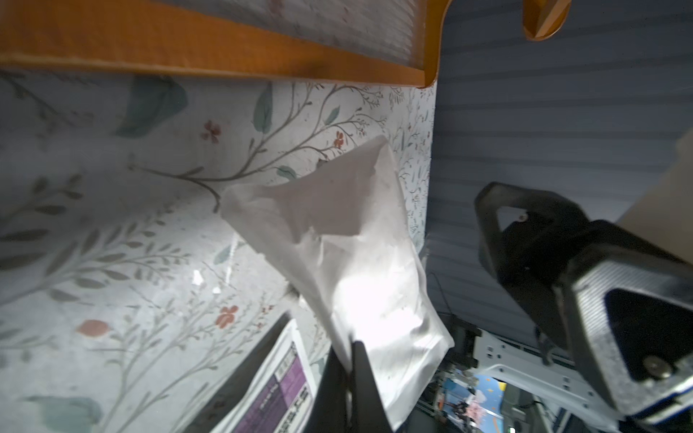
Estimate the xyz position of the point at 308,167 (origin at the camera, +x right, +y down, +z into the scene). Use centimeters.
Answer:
(-3.0, -3.7, 19.7)

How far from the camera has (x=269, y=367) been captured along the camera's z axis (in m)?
0.183

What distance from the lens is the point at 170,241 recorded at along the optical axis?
117 mm

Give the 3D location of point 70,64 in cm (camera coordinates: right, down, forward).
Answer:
(-7.5, -3.9, 6.6)

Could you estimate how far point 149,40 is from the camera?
3.13 inches

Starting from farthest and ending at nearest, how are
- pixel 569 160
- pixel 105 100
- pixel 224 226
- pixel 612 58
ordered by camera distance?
pixel 569 160, pixel 612 58, pixel 224 226, pixel 105 100

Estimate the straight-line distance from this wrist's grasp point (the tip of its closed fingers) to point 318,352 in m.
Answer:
0.188

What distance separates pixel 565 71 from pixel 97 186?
0.694m

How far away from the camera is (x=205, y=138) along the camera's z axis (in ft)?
0.405

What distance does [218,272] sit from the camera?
14.2 cm

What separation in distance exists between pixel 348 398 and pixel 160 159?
0.117 meters

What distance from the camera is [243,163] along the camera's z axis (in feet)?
0.475

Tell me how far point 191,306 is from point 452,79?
647 millimetres

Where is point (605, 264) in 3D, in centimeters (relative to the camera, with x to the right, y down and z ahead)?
(10.1, 1.7, 9.4)

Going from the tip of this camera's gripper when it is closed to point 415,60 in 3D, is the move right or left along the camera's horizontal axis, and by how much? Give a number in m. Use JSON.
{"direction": "right", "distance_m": 0.101}

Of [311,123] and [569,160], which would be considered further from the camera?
[569,160]

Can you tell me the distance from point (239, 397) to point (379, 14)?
13.62 inches

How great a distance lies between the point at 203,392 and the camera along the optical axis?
0.478 feet

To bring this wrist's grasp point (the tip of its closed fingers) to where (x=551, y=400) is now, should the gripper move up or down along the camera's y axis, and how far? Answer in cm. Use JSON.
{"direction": "down", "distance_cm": 19.9}

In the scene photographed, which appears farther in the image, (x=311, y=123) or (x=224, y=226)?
(x=311, y=123)

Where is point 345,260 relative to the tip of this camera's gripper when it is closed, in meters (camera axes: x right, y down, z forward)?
(0.000, -0.036, -0.008)

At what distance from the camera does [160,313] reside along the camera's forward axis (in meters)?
0.118

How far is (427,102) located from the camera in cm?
47.9

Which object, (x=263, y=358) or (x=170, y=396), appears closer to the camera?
(x=170, y=396)

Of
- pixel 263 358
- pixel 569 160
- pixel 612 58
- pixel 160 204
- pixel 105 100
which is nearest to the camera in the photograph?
pixel 105 100

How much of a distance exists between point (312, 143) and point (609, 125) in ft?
2.006
